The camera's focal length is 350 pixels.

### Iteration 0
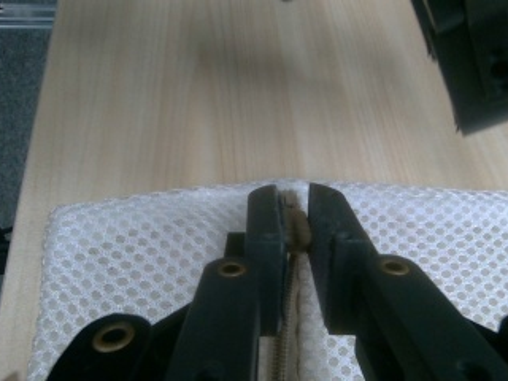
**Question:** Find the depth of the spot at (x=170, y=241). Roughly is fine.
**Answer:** Depth: 12cm.


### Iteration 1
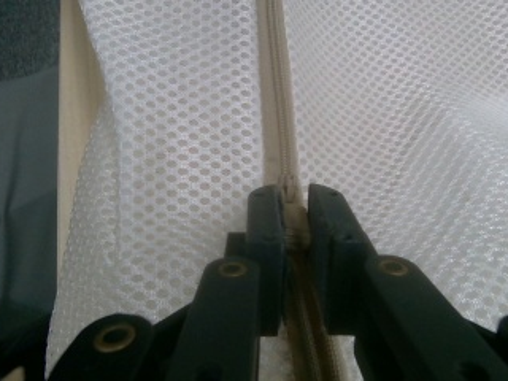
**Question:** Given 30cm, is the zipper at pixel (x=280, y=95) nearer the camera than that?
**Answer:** Yes


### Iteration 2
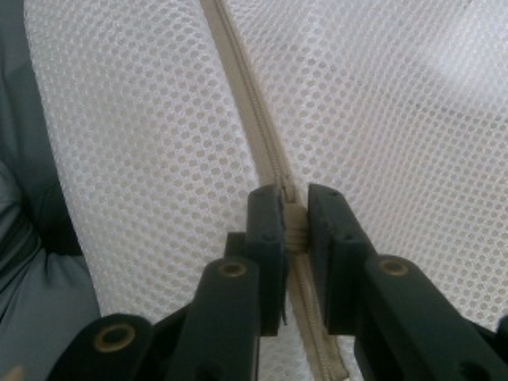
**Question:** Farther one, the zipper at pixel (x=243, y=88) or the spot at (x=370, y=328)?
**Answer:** The zipper at pixel (x=243, y=88), by depth.

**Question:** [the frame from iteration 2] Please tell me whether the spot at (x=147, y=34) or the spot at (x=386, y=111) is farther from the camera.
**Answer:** Farther: the spot at (x=386, y=111)

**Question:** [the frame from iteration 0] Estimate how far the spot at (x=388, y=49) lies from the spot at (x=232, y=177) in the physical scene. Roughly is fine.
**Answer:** Best guess: 10cm.

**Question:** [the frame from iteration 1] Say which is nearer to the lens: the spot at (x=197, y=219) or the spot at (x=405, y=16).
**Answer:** It's the spot at (x=197, y=219).

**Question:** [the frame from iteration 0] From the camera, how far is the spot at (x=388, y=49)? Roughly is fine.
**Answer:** 17cm or so.

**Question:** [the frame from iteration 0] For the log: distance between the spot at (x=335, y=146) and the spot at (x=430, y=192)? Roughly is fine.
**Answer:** approx 4cm

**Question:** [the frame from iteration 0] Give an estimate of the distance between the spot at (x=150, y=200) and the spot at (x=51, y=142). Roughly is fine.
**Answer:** ~5cm

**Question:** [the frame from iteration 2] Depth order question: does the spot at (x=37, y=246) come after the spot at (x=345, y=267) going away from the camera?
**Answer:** Yes

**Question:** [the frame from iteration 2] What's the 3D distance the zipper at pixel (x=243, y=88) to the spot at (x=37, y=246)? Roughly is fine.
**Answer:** 26cm

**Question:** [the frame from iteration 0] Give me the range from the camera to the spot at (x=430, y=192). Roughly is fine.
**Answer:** It's roughly 13cm from the lens.

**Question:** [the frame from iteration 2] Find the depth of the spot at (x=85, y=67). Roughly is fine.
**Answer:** Its depth is about 11cm.

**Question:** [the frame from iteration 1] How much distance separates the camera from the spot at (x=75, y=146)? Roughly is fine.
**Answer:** It's about 14cm away.

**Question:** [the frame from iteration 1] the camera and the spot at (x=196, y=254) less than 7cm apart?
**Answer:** No

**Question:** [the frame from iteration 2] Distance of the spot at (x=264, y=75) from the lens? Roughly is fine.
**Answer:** It's 12cm away.

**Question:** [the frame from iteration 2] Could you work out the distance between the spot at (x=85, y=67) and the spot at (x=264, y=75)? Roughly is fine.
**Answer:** Approximately 6cm.

